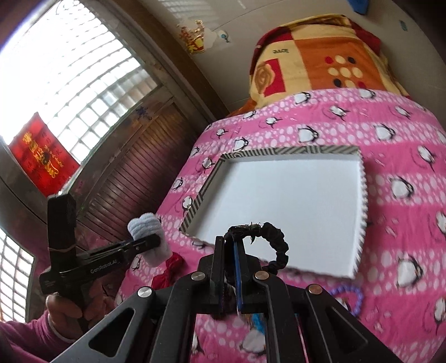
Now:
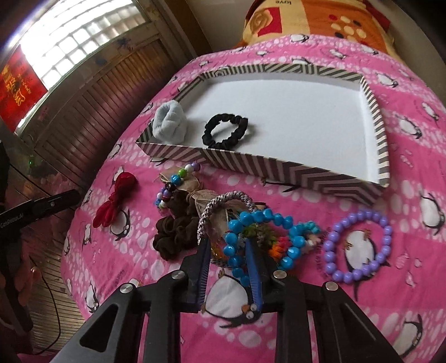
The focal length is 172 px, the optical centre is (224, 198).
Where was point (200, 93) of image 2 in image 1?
[224, 175]
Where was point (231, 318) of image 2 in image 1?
[258, 352]
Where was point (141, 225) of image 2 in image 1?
hidden
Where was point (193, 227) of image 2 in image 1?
[233, 303]
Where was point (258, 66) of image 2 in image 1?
[269, 149]
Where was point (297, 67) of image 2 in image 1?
[302, 148]
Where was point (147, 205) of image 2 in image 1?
hidden
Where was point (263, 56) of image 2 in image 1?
[272, 126]
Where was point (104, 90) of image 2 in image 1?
[134, 162]
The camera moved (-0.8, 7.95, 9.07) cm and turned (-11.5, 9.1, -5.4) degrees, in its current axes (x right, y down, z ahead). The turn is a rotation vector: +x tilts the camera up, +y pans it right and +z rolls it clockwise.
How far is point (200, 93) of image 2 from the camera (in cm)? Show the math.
Match in image 1: (224, 175)
Lens distortion: too large to triangulate
Depth ≈ 32.1 cm
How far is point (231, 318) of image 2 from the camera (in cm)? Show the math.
Match in image 1: (258, 352)
Lens distortion: too large to triangulate
Depth ≈ 12.0 cm
